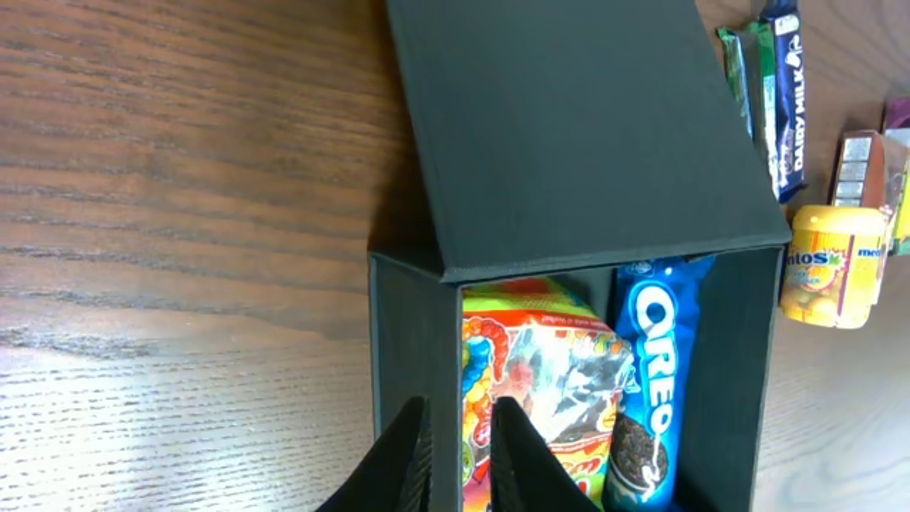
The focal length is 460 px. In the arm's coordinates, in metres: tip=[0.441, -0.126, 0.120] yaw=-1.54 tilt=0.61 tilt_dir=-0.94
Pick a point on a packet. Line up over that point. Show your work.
Packet: pixel (545, 356)
Going straight down, the gripper lands at: (312, 299)
Gap right in the image: about 0.103 m
Gap up in the image: about -0.031 m
Image right, in the arm's axes = (cos(yaw), sin(yaw)) = (cos(-1.54), sin(-1.54)) = (0.031, -1.000)
Image up, in the arm's axes = (-sin(yaw), cos(yaw)) = (1.000, 0.031)
Move = gap right * image right + gap up * image up = 0.103 * (0.031, -1.000) + (-0.031) * (1.000, 0.031) = (-0.028, -0.104) m
Target = tip + move = (0.441, -0.126) + (-0.028, -0.104) = (0.413, -0.230) m
Distance to move = sqrt((-0.028)^2 + (-0.104)^2) = 0.108 m
Lined up before the move (within 0.02 m)? 0.108 >= 0.02, so no
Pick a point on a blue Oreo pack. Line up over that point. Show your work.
Blue Oreo pack: pixel (659, 283)
Going straight down, the gripper lands at: (312, 299)
Gap right in the image: about 0.185 m
Gap up in the image: about -0.002 m
Image right, in the arm's axes = (cos(yaw), sin(yaw)) = (cos(-1.54), sin(-1.54)) = (0.031, -1.000)
Image up, in the arm's axes = (-sin(yaw), cos(yaw)) = (1.000, 0.031)
Move = gap right * image right + gap up * image up = 0.185 * (0.031, -1.000) + (-0.002) * (1.000, 0.031) = (0.004, -0.185) m
Target = tip + move = (0.441, -0.126) + (0.004, -0.185) = (0.445, -0.311) m
Distance to move = sqrt(0.004^2 + (-0.185)^2) = 0.185 m
Lined up before the move (within 0.02 m)? 0.185 >= 0.02, so no
